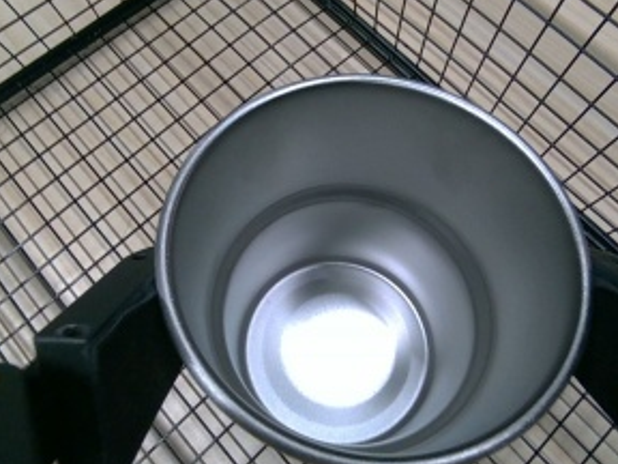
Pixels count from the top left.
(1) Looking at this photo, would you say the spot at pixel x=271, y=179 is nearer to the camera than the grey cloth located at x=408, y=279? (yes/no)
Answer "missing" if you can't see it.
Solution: missing
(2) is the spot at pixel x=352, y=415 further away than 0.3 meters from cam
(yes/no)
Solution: No
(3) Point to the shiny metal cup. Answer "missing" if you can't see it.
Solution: x=355, y=297
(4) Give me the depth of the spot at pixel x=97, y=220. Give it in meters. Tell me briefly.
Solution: In camera coordinates, the spot at pixel x=97, y=220 has a depth of 0.187 meters.
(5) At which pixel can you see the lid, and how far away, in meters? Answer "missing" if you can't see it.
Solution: missing
